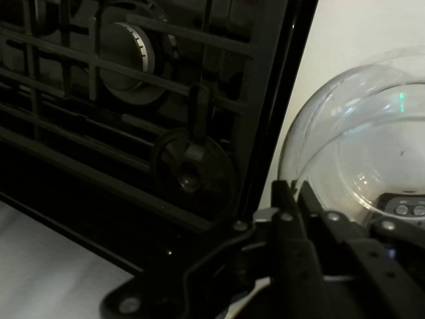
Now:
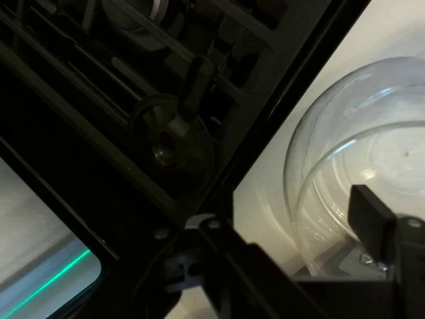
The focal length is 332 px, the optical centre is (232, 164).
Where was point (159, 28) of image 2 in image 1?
[154, 76]
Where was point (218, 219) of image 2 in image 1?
on the gripper
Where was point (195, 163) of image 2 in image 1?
[218, 180]
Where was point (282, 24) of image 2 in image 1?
[253, 36]
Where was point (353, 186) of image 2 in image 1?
moved
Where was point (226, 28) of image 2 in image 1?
[209, 58]
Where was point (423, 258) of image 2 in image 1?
on the gripper
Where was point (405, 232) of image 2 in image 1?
on the gripper
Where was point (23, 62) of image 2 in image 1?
[47, 148]
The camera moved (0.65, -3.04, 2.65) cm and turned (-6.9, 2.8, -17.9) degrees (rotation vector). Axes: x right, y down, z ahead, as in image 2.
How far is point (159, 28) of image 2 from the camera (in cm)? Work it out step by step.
Match in image 1: (154, 76)
Lens distortion: small
Corrected for the turn = (154, 76) rotated by (6.9, -2.8, 17.9) degrees = (172, 7)
Shift in y = 7 − 28 = -21 px
Pixels from centre = 7 − 164 = -157 px
Depth = (focal length × move down − pixels from centre × move ahead) / shift = (332 × (-3.04) − (-157) × 2.65) / (-21) = (-1009.28 − (-416.05)) / (-21) = -593.23 / (-21) = 28.2 cm
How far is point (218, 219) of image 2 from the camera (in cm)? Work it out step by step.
Match in image 1: it moves with the camera, so can't triangulate
Depth by eye ≈ 12.5 cm
